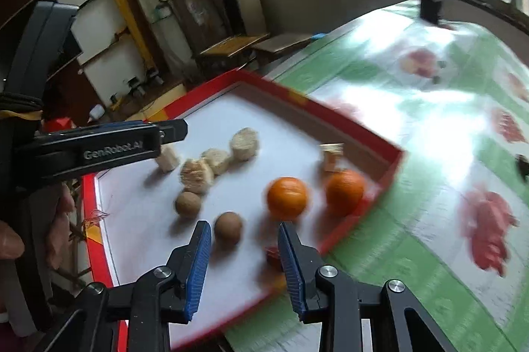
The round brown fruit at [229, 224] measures 0.020 meters across.
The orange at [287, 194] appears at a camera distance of 0.152 meters.
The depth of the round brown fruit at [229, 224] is 0.157 meters.
